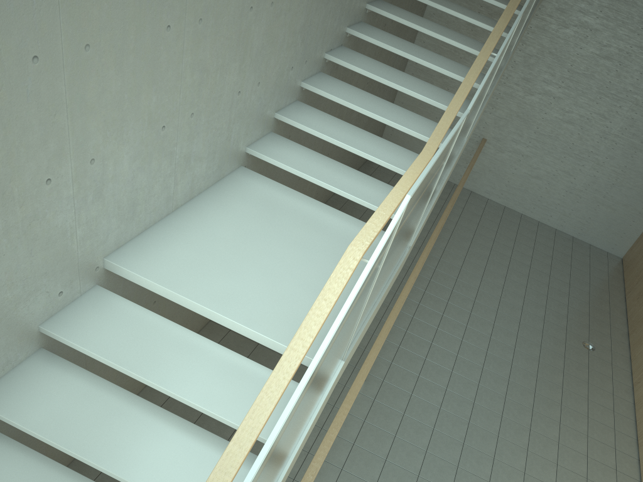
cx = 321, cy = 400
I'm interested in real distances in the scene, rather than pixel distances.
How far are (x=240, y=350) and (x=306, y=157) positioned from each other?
1849 mm

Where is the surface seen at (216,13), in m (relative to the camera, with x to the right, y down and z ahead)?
(-0.61, -2.25, 3.10)

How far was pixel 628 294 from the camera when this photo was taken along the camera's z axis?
821 centimetres

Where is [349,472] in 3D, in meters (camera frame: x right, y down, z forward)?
(0.24, 0.62, 4.61)

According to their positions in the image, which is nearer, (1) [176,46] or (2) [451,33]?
(1) [176,46]

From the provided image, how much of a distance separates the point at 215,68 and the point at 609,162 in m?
7.50

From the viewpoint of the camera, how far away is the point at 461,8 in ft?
19.3

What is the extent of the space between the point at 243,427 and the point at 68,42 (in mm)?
1775

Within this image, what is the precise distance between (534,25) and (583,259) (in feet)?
11.5

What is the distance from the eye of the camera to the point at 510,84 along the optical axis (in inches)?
326

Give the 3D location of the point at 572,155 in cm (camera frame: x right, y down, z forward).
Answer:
(404, -394, 859)

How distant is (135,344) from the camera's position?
2989 millimetres

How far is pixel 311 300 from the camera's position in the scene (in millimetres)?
3436

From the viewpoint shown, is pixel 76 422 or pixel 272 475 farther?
pixel 76 422

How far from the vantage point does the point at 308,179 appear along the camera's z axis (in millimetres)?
4308

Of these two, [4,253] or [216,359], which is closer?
[4,253]

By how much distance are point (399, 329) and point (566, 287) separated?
3.45m

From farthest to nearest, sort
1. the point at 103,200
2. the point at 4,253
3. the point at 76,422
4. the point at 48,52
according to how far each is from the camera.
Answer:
the point at 103,200 → the point at 76,422 → the point at 4,253 → the point at 48,52

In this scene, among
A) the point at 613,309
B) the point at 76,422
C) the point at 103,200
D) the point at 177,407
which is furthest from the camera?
the point at 613,309

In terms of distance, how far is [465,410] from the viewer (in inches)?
218

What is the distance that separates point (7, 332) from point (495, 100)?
335 inches

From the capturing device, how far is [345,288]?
143 inches

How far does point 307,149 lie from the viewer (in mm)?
4623
